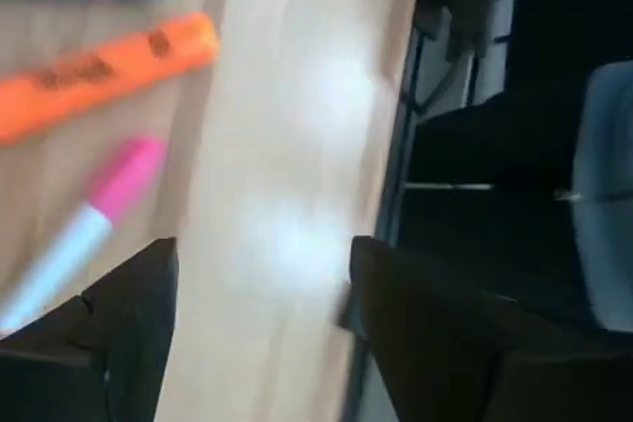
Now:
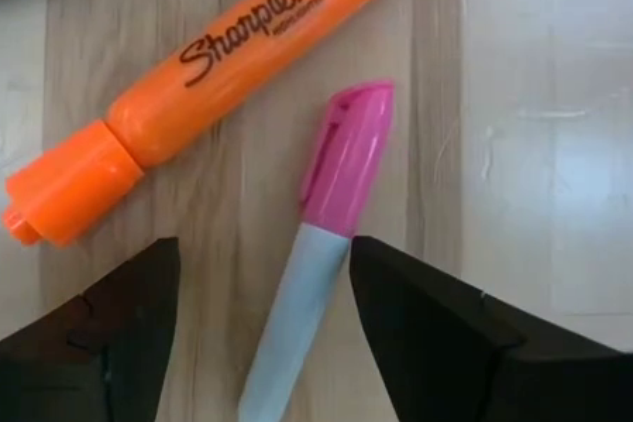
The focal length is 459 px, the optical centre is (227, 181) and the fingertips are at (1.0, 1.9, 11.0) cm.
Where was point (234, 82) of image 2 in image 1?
[62, 105]
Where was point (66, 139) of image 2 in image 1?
out of view
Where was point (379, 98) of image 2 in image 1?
[151, 148]
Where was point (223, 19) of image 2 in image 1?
[63, 64]
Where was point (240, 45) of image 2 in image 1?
[71, 84]
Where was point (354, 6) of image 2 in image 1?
[144, 84]
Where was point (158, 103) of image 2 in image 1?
[8, 102]
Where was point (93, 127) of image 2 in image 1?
out of view
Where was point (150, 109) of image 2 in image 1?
[1, 104]
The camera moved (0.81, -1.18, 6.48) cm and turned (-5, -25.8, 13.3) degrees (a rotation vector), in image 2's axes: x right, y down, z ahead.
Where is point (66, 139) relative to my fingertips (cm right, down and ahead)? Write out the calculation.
Match in image 1: out of view, so can't triangulate
Depth: about 10.4 cm
Right of the camera = (x - centre x) * depth / focal length = (66 - 227) * 10.4 / 459 = -3.6 cm
Down from the camera = (y - centre y) * depth / focal length = (139 - 181) * 10.4 / 459 = -1.0 cm
From the fingertips = (right, down, depth) - fingertips = (-3.6, -1.0, 10.4) - (1.0, 1.9, 11.0) = (-4.6, -2.9, -0.6) cm
Between the fingers? no
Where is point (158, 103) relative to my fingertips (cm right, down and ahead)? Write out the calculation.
Match in image 1: (8, 102)
Lens distortion: small
With the camera's turn undone = (8, 102) rotated by (5, 25.8, -13.3) degrees = (211, 96)
Parallax in x = 211 - 158 = 53 px
Pixels from centre = 211 - 227 = -16 px
Depth = (focal length * move right - pixels from centre * move ahead) / parallax = (459 * 0.81 - (-16) * 6.48) / 53 = (371.79 - (-103.68)) / 53 = 475.47 / 53 = 9.0 cm
Right of the camera = (x - centre x) * depth / focal length = (158 - 227) * 9.0 / 459 = -1.4 cm
Down from the camera = (y - centre y) * depth / focal length = (103 - 181) * 9.0 / 459 = -1.5 cm
From the fingertips = (right, down, depth) - fingertips = (-1.4, -1.5, 9.0) - (1.0, 1.9, 11.0) = (-2.4, -3.4, -2.0) cm
Between the fingers? no
